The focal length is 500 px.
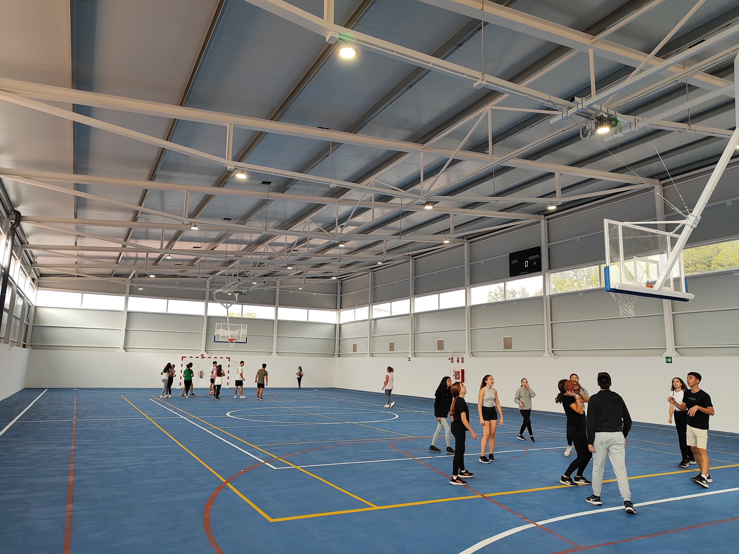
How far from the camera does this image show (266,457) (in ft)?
38.9

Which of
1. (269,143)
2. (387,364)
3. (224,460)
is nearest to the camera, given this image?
(224,460)

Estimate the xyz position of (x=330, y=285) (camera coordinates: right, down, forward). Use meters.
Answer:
(-3.57, 0.74, 45.28)

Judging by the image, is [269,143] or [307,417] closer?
[269,143]

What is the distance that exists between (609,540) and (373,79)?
1077 centimetres

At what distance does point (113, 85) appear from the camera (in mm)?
12398

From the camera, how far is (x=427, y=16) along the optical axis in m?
10.4

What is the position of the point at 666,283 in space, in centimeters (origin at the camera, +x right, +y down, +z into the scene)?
(727, 15, 1225)

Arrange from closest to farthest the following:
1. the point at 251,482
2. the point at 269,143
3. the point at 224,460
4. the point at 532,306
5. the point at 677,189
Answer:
the point at 251,482 < the point at 224,460 < the point at 269,143 < the point at 677,189 < the point at 532,306

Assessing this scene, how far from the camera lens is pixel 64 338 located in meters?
36.3

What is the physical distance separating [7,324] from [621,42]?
29854mm

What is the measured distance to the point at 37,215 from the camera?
23641mm

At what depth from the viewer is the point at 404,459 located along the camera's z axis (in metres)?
11.9

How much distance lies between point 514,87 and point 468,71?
118cm

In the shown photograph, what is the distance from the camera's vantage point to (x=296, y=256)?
28188 mm

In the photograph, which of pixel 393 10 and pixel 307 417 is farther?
pixel 307 417

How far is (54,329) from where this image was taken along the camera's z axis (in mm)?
36156

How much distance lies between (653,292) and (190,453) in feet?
37.8

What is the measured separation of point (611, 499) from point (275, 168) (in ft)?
40.8

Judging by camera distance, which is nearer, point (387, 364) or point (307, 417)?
point (307, 417)

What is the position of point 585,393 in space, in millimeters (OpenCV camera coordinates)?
(5748, 3089, 13289)

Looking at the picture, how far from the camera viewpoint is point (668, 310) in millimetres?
19500

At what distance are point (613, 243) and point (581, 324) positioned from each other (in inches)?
460
